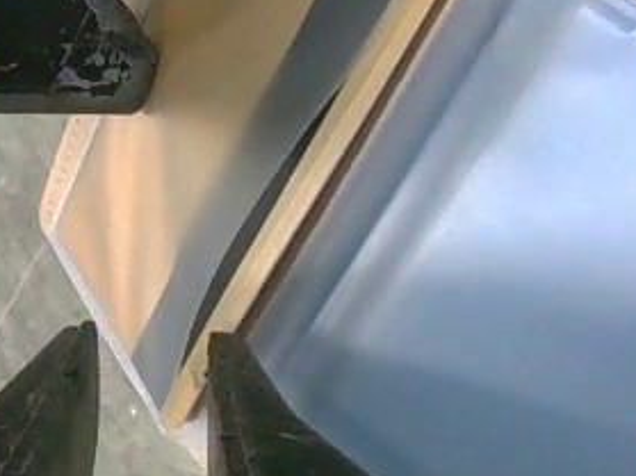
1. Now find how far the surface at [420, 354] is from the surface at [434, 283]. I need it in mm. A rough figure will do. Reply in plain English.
Around 10mm, point to point.
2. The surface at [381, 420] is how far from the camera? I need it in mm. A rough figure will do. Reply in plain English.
The surface at [381, 420] sits about 143mm away.
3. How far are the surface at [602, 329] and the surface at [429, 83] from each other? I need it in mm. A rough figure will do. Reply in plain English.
Looks like 39mm.
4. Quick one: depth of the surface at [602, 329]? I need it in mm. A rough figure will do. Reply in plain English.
Its depth is about 123mm.
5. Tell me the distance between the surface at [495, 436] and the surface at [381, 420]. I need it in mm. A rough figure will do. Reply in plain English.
Estimated: 18mm.
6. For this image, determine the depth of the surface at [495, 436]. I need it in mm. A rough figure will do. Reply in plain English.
132mm.
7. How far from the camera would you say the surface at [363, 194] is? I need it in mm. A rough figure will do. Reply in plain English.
Maybe 143mm.
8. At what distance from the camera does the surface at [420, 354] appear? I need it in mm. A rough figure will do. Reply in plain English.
Around 139mm.
